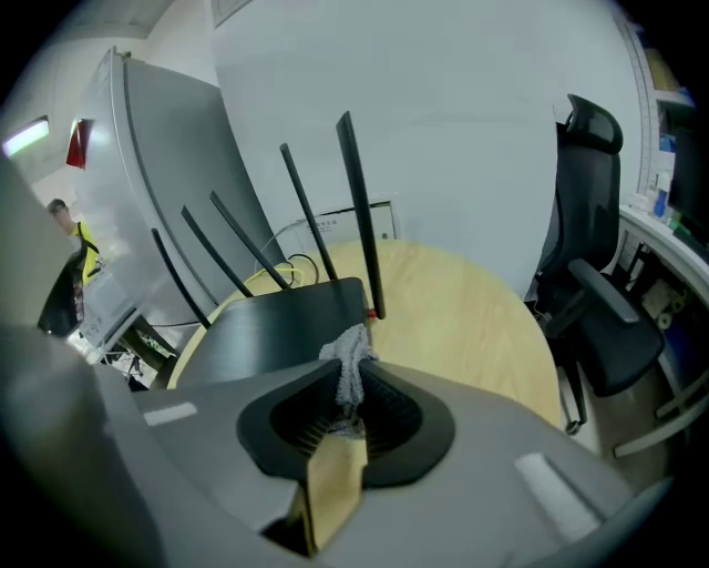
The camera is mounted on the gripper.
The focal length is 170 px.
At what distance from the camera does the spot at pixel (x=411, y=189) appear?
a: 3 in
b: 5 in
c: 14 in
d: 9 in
c: 14 in
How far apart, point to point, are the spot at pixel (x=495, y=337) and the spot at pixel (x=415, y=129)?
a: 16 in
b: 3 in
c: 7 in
a: 16 in
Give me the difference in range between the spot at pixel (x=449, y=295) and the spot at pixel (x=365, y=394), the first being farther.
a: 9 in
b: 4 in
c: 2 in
b: 4 in
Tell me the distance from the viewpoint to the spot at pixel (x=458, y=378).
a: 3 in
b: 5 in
b: 5 in
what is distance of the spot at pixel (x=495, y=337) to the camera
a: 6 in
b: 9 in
a: 6 in
